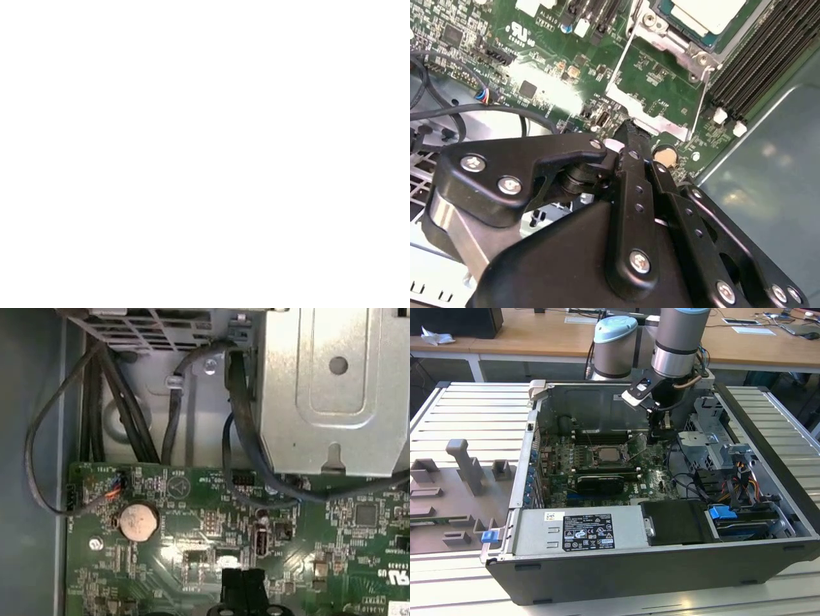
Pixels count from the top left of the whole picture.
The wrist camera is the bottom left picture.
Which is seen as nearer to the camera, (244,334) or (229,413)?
(244,334)

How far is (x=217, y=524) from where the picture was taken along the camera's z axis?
0.212 meters

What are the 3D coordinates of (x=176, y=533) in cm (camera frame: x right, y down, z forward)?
(-1.6, 3.8, 21.3)

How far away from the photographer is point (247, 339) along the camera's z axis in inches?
5.92

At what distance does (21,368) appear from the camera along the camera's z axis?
0.160m

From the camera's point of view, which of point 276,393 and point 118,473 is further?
point 118,473

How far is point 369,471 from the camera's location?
12.5 cm

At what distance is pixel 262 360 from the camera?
0.125 m

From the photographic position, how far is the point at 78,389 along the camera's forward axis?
219 millimetres

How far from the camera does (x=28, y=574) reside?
181mm

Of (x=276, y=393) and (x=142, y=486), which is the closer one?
(x=276, y=393)

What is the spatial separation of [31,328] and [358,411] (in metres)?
0.138

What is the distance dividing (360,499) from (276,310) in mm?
126

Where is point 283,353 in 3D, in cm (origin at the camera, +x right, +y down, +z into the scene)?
(2.5, -3.5, 12.1)

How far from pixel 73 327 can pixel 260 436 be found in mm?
130

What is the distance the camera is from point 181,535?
21.3cm

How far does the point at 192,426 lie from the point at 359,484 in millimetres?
96
